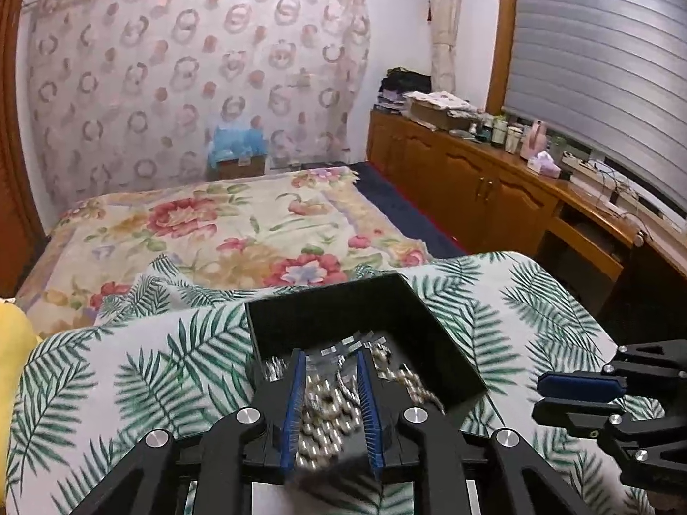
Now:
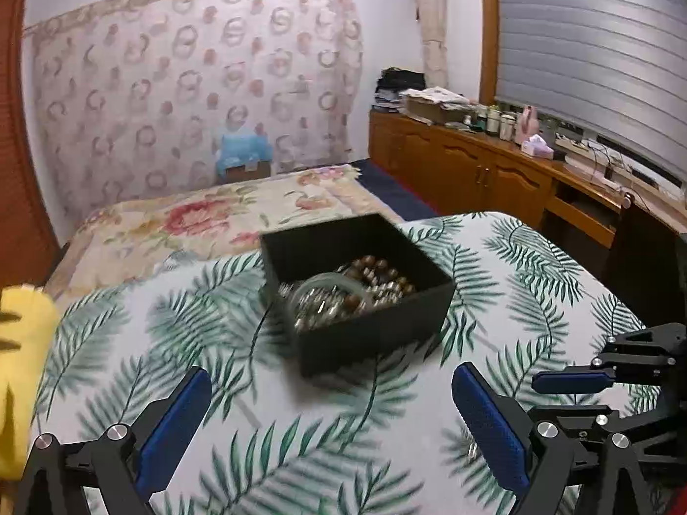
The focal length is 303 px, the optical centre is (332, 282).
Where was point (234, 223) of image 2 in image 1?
[222, 226]
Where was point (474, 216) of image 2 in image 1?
[492, 259]
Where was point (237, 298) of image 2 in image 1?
[219, 371]
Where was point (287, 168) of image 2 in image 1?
[281, 164]
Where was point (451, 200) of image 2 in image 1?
[450, 214]
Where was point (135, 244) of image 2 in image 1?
[117, 242]
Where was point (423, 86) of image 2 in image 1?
[429, 89]
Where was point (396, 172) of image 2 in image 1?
[393, 176]
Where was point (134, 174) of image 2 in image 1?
[124, 162]
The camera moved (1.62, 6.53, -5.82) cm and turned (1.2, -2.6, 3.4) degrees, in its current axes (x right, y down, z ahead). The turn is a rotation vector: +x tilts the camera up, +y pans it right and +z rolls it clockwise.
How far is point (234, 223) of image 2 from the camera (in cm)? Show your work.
In image 1: (222, 226)
Lens distortion: too large to triangulate
Depth by eye ≈ 101.2 cm
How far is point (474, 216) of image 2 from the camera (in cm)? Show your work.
In image 1: (492, 259)
Lens distortion: too large to triangulate
Depth by eye ≈ 43.4 cm
